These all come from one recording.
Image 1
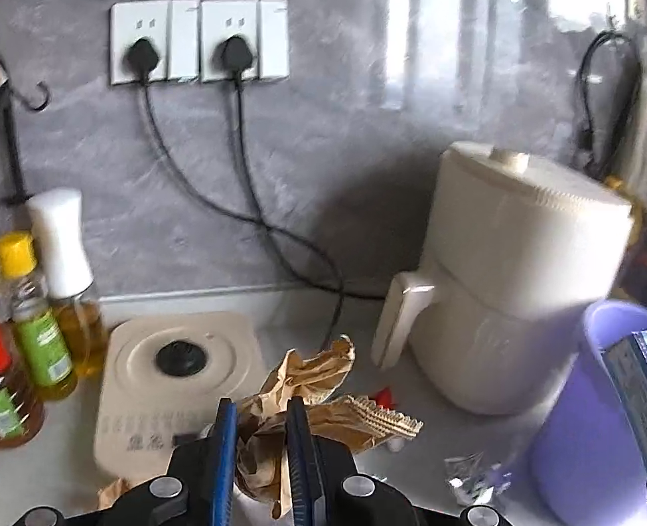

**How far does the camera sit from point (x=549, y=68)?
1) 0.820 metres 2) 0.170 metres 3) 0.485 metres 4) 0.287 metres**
3

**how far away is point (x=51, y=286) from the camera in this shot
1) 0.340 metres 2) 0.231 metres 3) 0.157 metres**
1

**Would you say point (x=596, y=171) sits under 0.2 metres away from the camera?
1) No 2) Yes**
1

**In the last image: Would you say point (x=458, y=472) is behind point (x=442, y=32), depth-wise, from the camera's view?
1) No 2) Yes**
1

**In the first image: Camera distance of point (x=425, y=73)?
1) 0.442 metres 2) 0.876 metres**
1

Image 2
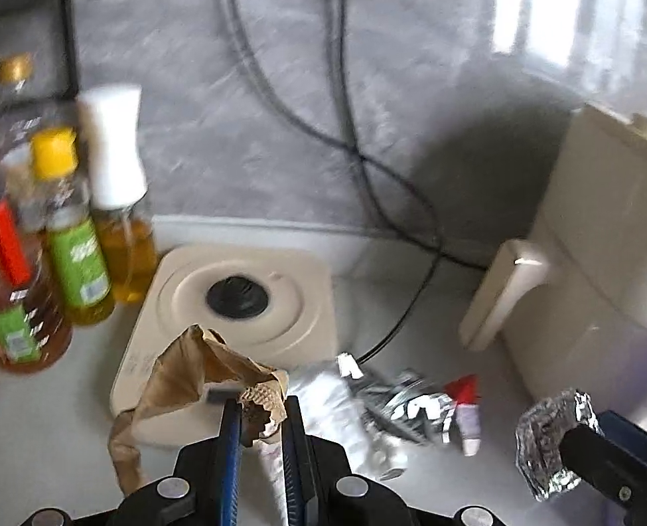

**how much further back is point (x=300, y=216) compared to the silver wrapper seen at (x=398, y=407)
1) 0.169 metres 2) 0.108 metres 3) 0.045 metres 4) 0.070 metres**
1

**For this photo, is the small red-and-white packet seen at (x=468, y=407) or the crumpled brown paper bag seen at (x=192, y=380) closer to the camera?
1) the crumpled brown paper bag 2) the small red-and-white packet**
1

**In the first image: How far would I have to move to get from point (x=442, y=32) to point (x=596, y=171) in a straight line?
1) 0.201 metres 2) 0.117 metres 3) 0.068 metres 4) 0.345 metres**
4

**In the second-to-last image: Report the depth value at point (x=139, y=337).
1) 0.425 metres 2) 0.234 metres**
1

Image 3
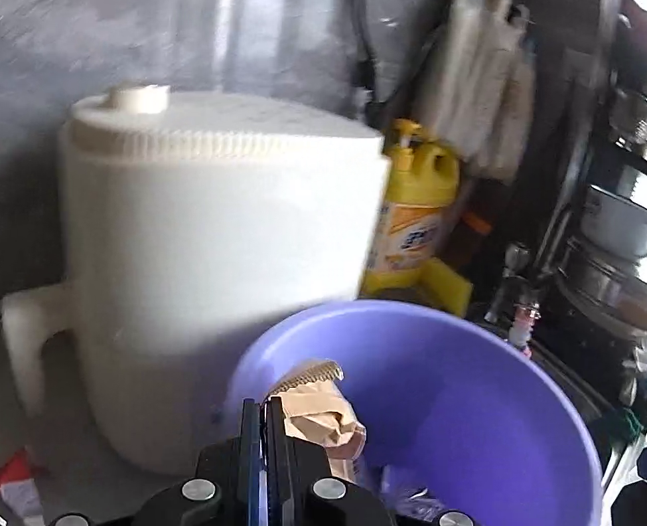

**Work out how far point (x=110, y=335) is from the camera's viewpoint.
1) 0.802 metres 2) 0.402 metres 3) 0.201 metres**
3

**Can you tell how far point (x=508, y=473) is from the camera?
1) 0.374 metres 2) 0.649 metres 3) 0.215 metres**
3

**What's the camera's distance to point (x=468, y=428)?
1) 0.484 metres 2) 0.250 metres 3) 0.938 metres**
2

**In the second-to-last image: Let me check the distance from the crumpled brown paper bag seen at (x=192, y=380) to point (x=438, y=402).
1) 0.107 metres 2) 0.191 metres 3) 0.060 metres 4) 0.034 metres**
2

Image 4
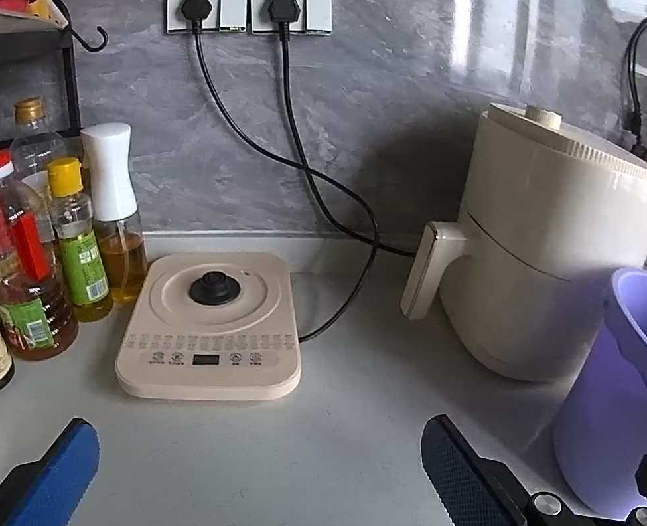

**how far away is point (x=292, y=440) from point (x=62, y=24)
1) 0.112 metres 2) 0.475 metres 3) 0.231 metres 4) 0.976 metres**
2

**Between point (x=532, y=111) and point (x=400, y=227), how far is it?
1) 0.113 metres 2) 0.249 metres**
2

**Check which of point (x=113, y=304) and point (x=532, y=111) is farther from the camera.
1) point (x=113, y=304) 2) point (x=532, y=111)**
1

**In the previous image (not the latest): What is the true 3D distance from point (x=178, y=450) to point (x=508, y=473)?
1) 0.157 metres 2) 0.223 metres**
2

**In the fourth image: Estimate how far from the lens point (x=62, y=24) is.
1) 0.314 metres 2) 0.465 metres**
1

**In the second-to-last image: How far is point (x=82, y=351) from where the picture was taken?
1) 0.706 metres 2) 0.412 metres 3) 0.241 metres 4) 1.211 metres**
3

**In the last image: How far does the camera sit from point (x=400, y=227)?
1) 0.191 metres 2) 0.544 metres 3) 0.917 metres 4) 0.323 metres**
2

